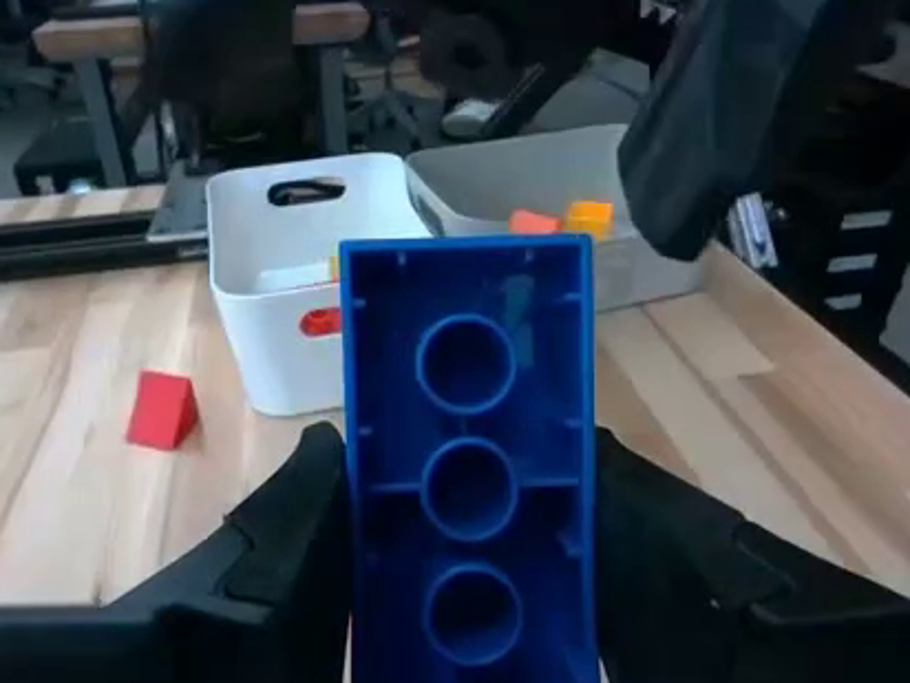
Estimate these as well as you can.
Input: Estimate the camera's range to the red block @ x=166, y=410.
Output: Maybe 38.2 centimeters.
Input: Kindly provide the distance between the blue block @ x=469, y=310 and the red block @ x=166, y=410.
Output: About 31.9 centimeters apart.
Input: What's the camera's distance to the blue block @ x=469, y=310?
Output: The camera is 9.4 centimeters from the blue block @ x=469, y=310.
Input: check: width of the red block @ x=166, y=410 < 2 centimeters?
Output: No
